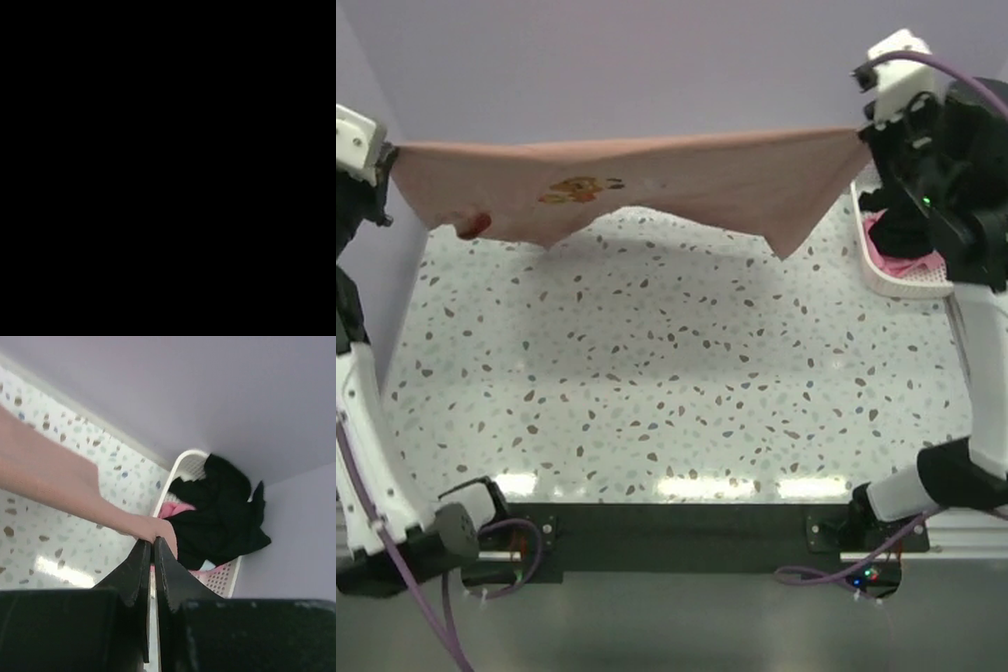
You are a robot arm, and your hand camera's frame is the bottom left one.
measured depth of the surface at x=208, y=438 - 61.4 cm
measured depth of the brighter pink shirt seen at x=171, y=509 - 64.6 cm
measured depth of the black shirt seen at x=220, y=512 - 65.0 cm
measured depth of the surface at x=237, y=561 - 64.2 cm
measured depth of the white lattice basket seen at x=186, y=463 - 68.4 cm
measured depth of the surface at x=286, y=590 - 51.5 cm
